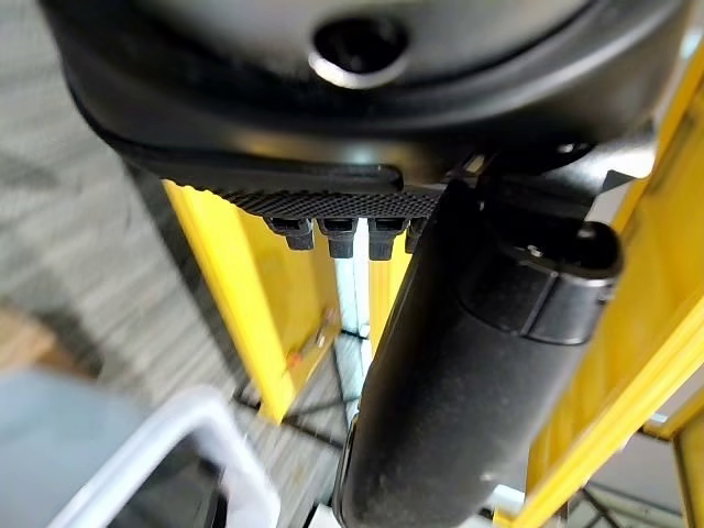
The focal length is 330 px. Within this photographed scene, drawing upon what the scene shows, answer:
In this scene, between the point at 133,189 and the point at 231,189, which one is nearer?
the point at 231,189

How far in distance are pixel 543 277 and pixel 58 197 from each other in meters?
0.799

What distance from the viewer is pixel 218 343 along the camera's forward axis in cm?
107.3

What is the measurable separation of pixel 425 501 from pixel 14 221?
76.5 cm

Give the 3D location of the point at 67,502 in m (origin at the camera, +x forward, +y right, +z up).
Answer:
(0.268, -0.248, -0.184)

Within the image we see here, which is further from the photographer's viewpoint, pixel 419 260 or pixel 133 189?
pixel 133 189

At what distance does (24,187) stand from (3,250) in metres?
0.107

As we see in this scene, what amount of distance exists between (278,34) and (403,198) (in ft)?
0.196

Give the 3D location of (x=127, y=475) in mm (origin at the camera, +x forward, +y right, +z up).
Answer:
(293, -214, -174)

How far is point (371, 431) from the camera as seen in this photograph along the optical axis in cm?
7.5

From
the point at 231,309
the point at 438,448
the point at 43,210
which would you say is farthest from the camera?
the point at 231,309

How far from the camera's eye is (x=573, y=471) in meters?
0.638

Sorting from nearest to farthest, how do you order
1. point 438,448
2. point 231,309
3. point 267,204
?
point 438,448
point 267,204
point 231,309

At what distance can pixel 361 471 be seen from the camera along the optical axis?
0.079 metres

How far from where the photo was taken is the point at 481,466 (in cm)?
6.8

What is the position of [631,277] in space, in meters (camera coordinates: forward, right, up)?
(0.537, 0.422, 0.001)

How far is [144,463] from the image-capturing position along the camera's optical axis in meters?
0.305

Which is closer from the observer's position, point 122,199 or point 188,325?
point 122,199

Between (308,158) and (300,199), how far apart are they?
4.4cm

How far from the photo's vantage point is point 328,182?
6.2cm

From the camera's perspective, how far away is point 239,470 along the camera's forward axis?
1.728 ft

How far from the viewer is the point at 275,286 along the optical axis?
0.918 meters

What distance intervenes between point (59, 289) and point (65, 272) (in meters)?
0.035
